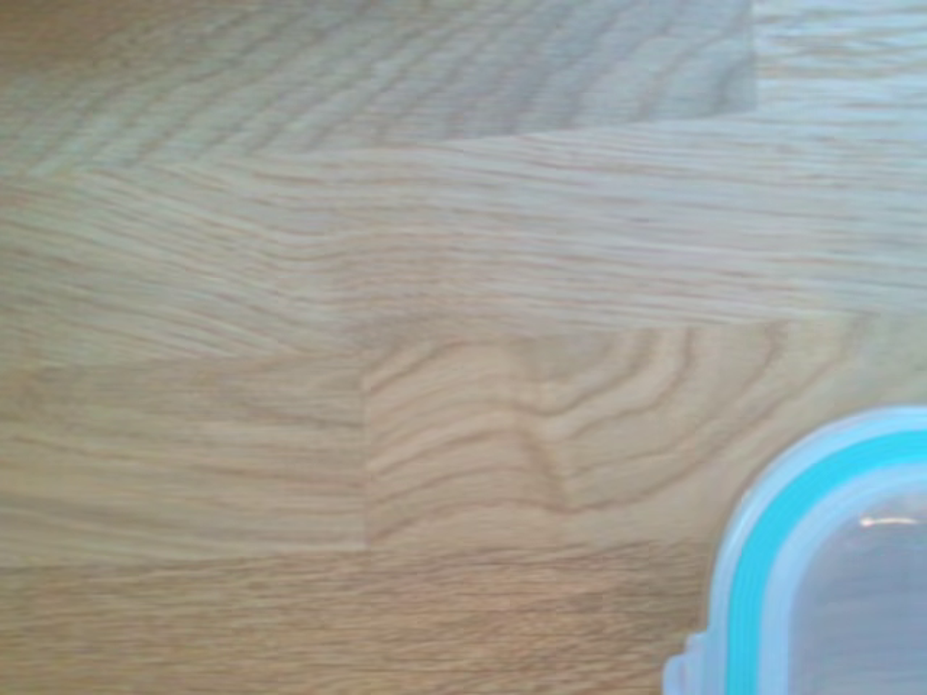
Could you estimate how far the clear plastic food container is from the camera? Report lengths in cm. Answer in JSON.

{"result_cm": 20.2}

